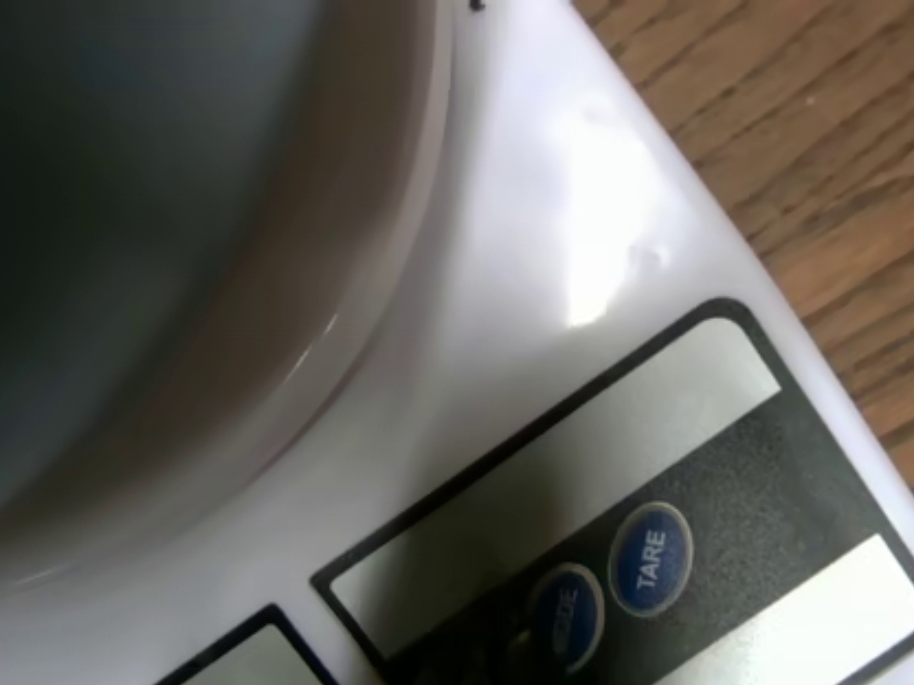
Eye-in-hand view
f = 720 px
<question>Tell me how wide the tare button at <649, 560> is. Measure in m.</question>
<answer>0.011m</answer>
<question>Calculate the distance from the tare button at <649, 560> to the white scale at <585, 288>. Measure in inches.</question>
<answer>1.5in</answer>
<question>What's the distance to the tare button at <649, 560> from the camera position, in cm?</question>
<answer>9.5cm</answer>
